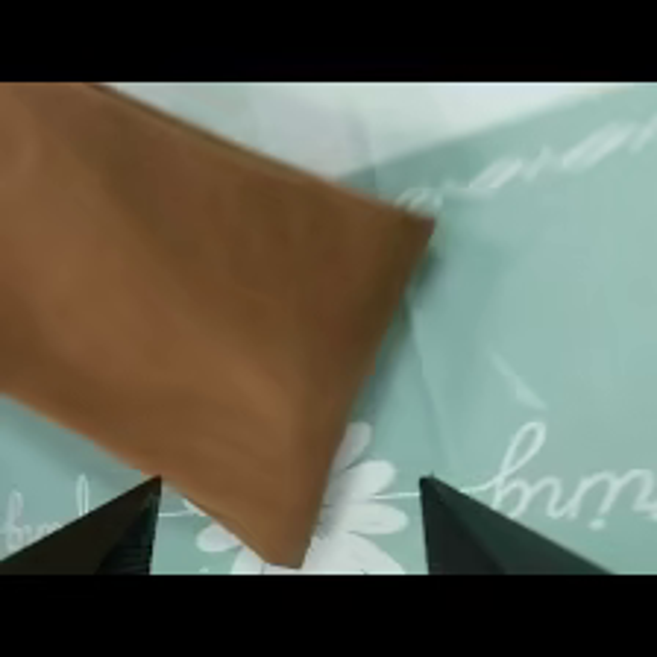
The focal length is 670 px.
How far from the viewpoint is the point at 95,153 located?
1.017ft

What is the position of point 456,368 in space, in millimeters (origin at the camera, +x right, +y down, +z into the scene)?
(68, 1, 269)

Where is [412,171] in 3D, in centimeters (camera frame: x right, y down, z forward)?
(5.0, -7.7, 26.7)

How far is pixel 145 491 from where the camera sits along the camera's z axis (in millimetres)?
181

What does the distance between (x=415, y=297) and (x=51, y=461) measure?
0.766 ft

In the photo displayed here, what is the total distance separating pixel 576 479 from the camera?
0.826 ft

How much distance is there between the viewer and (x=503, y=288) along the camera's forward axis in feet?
0.837

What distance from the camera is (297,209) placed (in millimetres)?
273

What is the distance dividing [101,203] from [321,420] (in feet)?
0.473

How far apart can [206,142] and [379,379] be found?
0.417 feet

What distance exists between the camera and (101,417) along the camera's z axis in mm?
343

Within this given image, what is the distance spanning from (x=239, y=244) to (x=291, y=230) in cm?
2.6

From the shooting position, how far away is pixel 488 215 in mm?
255

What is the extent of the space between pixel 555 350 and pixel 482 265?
0.042 metres

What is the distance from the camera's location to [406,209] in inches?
10.46

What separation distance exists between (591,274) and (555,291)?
0.013 m

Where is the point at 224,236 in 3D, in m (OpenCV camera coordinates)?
(-0.026, -0.056, 0.290)

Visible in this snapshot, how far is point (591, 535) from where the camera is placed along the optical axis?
25.2cm
